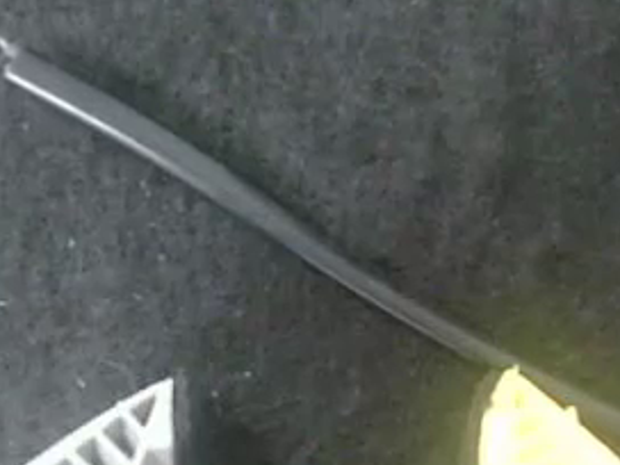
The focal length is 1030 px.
* **the surface at <35, 409> range from camera:** 129 mm.
* **lens-to-surface at <582, 409> distance:** 129 mm.
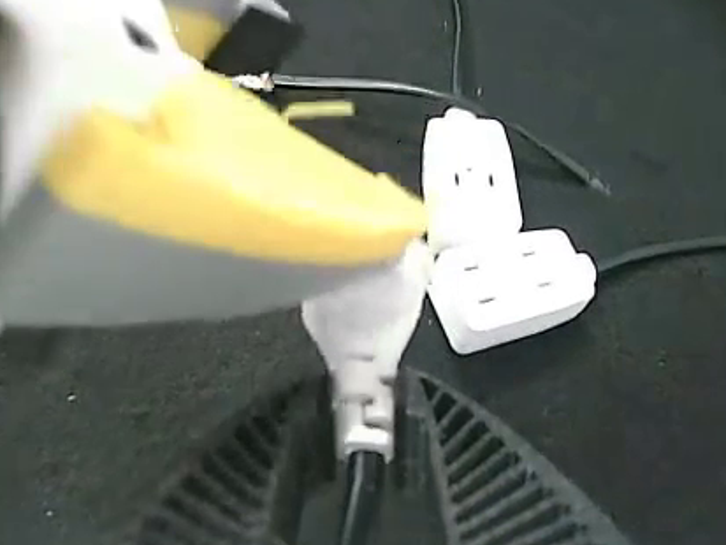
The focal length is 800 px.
* **the surface at <261, 130> range from camera:** 95 mm.
* **lens-to-surface at <721, 239> distance:** 289 mm.
